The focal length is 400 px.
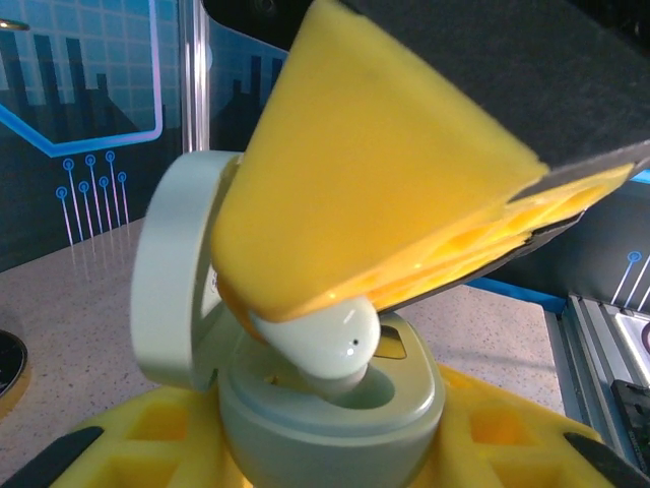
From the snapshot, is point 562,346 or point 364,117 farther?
point 562,346

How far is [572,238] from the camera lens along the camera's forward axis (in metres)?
0.617

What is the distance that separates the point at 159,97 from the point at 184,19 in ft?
0.463

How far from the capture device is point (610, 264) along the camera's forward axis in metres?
0.612

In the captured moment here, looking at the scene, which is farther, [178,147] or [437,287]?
[178,147]

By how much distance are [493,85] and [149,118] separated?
0.759 m

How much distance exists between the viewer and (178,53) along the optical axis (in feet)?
2.354

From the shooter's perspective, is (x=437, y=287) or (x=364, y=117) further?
(x=437, y=287)

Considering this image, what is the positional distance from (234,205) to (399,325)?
2.04 inches

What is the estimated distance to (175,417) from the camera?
2.56 inches

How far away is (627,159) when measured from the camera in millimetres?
47

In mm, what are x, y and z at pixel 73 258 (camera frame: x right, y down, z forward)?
(-371, 23, 578)

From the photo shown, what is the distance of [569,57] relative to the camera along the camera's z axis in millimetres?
50

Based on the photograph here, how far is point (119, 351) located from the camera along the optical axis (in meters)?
0.418

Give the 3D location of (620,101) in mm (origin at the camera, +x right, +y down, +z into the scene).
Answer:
(36, -17, 48)

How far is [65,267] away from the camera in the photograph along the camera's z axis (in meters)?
0.553

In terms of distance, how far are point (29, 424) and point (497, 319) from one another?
21.38 inches
